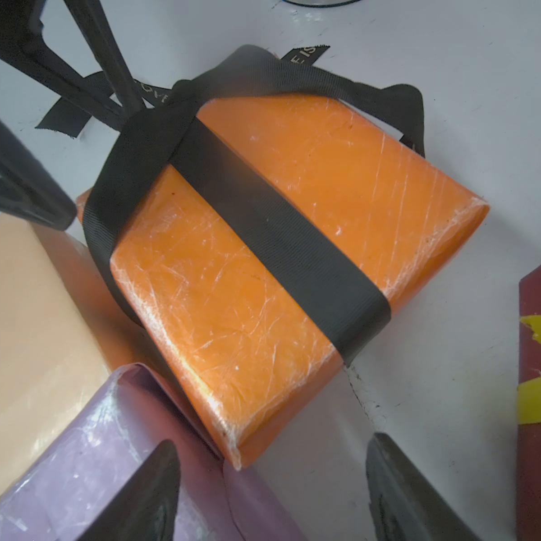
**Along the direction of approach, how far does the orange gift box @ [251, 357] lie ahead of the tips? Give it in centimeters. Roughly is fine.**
3

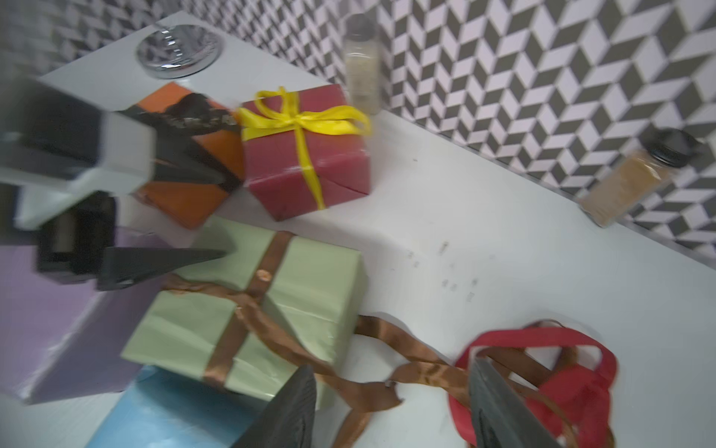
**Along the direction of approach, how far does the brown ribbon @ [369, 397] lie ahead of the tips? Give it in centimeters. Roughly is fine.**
9

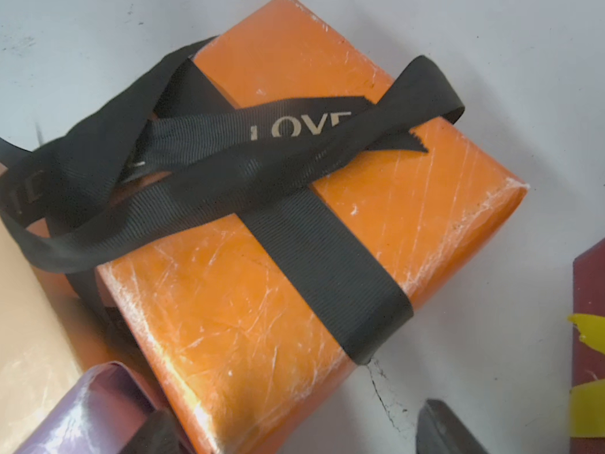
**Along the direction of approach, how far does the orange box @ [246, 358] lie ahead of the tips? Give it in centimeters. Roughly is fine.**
2

